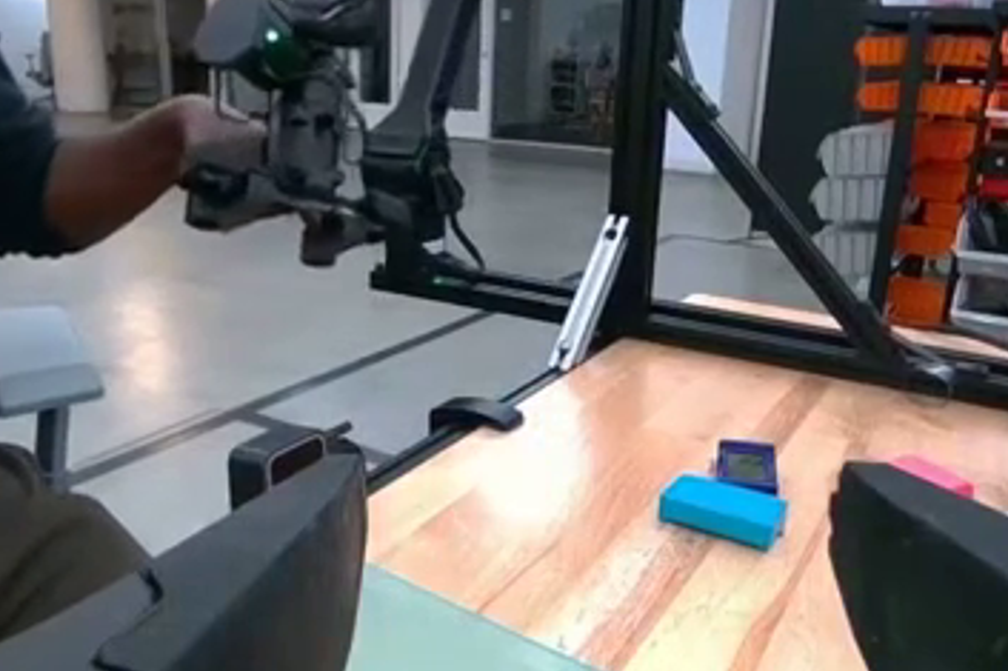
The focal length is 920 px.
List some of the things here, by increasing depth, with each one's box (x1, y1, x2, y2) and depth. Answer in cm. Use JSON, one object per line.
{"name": "blue box", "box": [660, 474, 788, 551], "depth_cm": 49.5}
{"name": "blue and white object", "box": [714, 440, 780, 497], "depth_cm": 54.8}
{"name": "black plastic object", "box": [428, 397, 523, 434], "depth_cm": 63.1}
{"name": "orange storage bin", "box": [928, 37, 991, 71], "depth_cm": 236.3}
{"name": "orange storage bin", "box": [919, 86, 982, 117], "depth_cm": 243.2}
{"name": "orange storage bin", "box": [911, 163, 968, 203], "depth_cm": 246.9}
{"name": "orange storage bin", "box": [914, 120, 977, 163], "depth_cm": 247.3}
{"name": "orange storage bin", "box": [857, 34, 908, 69], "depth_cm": 252.5}
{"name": "orange storage bin", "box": [857, 83, 899, 114], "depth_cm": 255.5}
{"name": "orange storage bin", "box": [894, 226, 957, 257], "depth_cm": 256.2}
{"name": "orange storage bin", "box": [888, 277, 948, 328], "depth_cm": 257.8}

